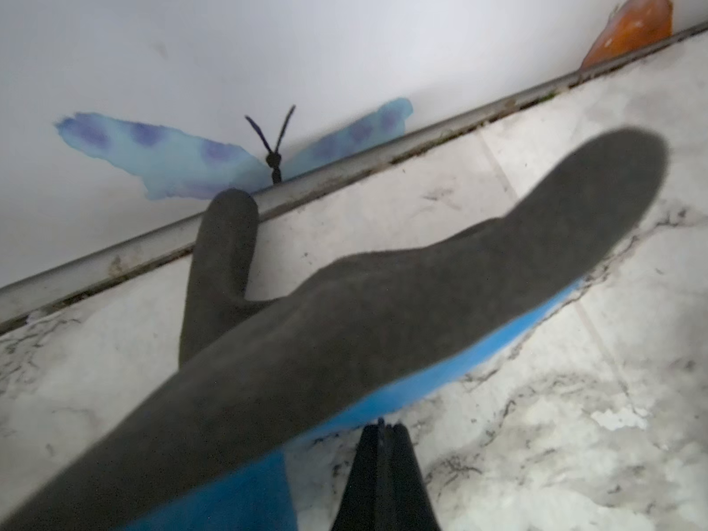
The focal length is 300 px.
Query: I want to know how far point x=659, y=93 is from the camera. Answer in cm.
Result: Approx. 13.7 centimetres
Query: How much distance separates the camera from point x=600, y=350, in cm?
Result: Approx. 11.0 centimetres
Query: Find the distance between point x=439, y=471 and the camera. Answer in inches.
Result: Approx. 4.3 inches
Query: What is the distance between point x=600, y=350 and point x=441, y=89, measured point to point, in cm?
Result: Approx. 12.8 centimetres
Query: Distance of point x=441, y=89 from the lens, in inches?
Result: Approx. 5.5 inches
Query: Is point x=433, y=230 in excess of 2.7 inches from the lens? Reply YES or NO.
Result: YES
